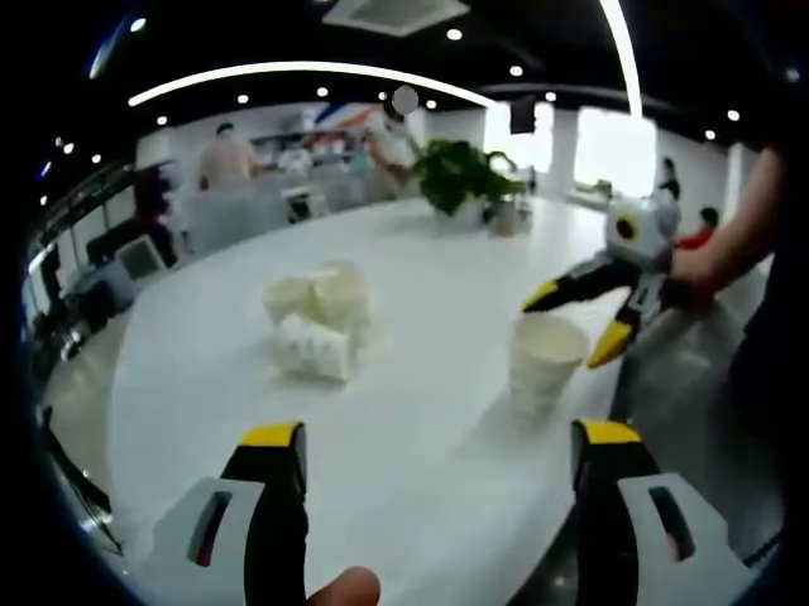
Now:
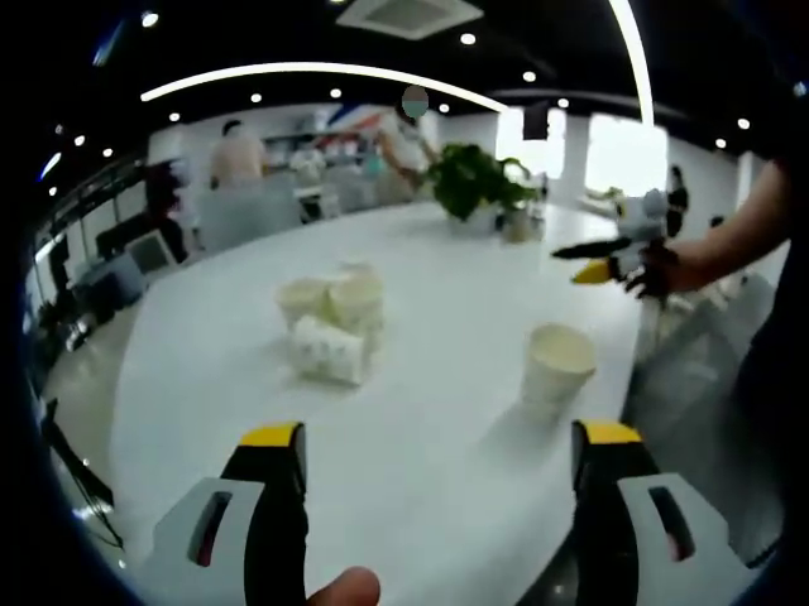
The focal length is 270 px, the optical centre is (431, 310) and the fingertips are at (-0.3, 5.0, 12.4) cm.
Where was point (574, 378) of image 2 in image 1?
[562, 368]
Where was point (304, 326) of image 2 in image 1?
[289, 324]
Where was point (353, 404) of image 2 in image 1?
[342, 401]
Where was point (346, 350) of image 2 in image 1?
[332, 347]
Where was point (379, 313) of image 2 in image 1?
[365, 310]
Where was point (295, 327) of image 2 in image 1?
[281, 326]
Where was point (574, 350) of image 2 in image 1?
[563, 340]
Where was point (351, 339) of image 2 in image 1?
[336, 336]
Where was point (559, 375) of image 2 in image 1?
[548, 366]
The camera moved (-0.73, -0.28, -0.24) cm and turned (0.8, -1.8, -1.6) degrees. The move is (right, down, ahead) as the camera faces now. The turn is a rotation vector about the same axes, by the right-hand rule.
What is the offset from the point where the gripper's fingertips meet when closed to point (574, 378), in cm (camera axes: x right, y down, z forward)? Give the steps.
In image 1: (562, 368)
Lens distortion: too large to triangulate
Depth ≈ 20.2 cm
Right of the camera ≈ 12.2 cm
Down from the camera ≈ 5.7 cm
Offset = (right, down, depth) − fingertips = (12.2, 5.7, 20.2) − (-0.3, 5.0, 12.4) = (12.5, 0.7, 7.8) cm
Between the fingers? no
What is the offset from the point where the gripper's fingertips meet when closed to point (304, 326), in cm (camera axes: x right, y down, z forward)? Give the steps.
In image 1: (289, 324)
Lens distortion: small
Corrected for the turn = (289, 324) rotated by (-0.8, 1.8, 1.6) degrees = (299, 324)
Parallax in x = 299 − 304 = -5 px, too small to triangulate
Depth ≈ 29.2 cm
Right of the camera ≈ -15.0 cm
Down from the camera ≈ 1.8 cm
Offset = (right, down, depth) − fingertips = (-15.0, 1.8, 29.2) − (-0.3, 5.0, 12.4) = (-14.7, -3.2, 16.8) cm
Between the fingers? no
